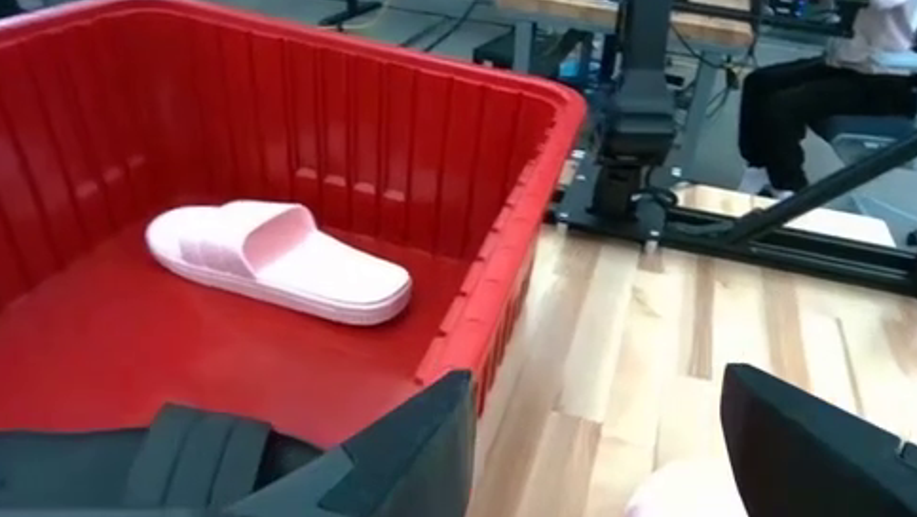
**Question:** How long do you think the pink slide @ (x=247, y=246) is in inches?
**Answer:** 9.7 in.

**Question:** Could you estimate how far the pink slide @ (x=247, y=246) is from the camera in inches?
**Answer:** 21.0 in.

